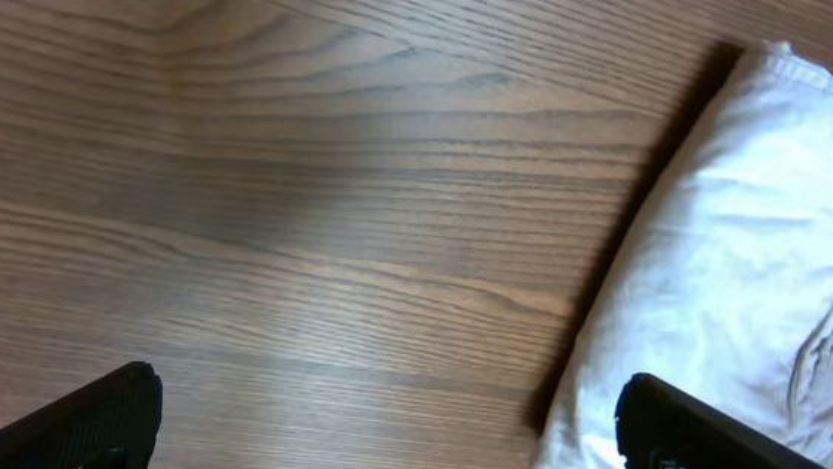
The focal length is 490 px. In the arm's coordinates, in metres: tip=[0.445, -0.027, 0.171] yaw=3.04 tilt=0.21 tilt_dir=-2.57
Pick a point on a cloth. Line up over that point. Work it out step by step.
Cloth: pixel (730, 309)
Where the gripper would land: (337, 176)
Gap right in the picture ≈ 0.235 m
Gap up in the picture ≈ -0.084 m
Picture right, in the arm's axes = (cos(yaw), sin(yaw)) = (cos(3.04), sin(3.04)) = (-0.995, 0.101)
Picture up, in the arm's axes = (-sin(yaw), cos(yaw)) = (-0.101, -0.995)
Move = gap right * picture right + gap up * picture up = 0.235 * (-0.995, 0.101) + (-0.084) * (-0.101, -0.995) = (-0.225, 0.107) m
Target = tip + move = (0.445, -0.027) + (-0.225, 0.107) = (0.220, 0.080) m
Length of the move = sqrt((-0.225)^2 + 0.107^2) = 0.249 m
Lined up already (within 0.02 m)? 0.249 >= 0.02, so no
